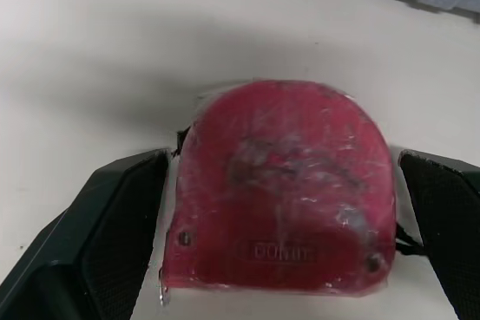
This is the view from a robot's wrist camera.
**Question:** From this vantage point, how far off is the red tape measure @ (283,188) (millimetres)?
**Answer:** The camera is 80 mm from the red tape measure @ (283,188).

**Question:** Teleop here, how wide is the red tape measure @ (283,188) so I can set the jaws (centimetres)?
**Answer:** Looks like 5.3 cm.

